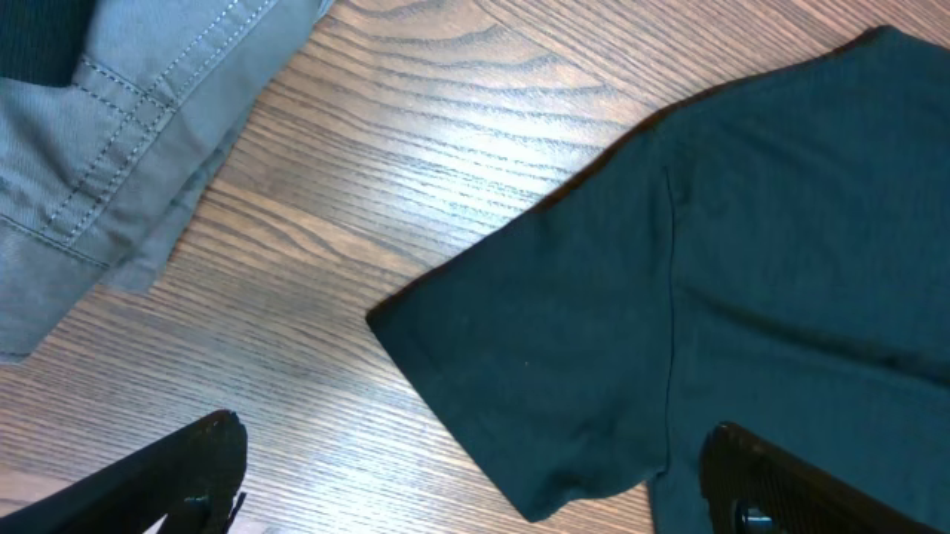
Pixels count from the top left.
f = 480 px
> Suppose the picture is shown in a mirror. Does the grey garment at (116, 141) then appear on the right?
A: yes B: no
A: yes
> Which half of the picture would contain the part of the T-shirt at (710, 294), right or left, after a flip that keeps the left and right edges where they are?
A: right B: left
A: right
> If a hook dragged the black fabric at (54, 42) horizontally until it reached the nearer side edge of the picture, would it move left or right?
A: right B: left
B: left
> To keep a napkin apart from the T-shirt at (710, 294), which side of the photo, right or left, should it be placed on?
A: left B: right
A: left
